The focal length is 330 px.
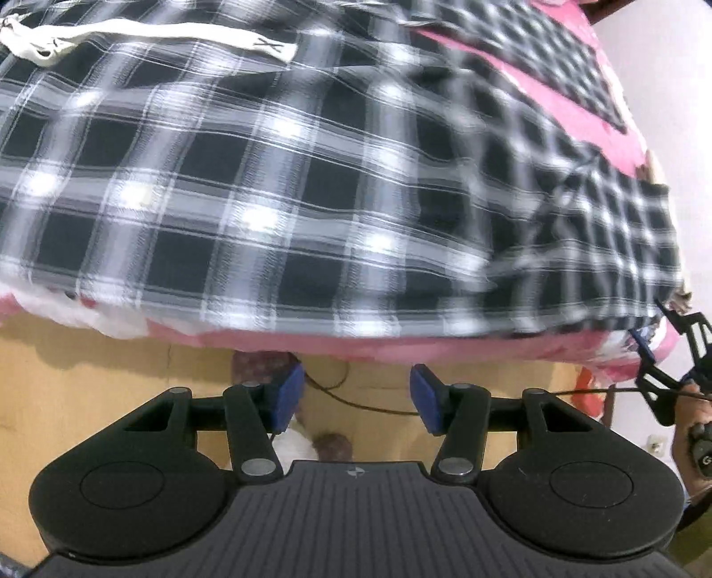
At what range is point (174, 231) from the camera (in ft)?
0.47

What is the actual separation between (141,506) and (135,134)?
0.594ft

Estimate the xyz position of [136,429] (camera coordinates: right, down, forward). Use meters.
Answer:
(-0.058, 0.035, 0.067)

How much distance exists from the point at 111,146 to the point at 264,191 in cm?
9.8

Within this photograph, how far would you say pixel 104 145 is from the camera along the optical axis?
0.13 m

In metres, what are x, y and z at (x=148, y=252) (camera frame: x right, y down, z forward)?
(-0.103, -0.020, 0.138)

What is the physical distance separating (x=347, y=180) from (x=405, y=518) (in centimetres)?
16.9

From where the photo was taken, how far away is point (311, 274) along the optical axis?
0.552 ft

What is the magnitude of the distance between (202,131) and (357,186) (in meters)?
0.09

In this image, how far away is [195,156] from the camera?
14.9cm

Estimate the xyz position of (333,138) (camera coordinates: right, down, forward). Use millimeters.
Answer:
(-15, -91, 179)

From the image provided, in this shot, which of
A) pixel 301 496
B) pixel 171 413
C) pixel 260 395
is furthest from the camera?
pixel 260 395

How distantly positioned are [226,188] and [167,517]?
151 mm

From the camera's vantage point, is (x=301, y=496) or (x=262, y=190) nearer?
(x=301, y=496)

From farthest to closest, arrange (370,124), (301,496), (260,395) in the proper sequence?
(370,124)
(260,395)
(301,496)

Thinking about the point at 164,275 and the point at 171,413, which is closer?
the point at 171,413

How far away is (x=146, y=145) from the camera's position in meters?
0.14

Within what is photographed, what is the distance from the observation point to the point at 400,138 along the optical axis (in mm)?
198

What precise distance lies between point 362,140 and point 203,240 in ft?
0.36

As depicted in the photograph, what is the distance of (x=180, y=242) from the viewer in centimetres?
14.4

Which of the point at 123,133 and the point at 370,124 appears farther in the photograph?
the point at 370,124

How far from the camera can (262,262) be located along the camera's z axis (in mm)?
159

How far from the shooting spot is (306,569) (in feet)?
0.12
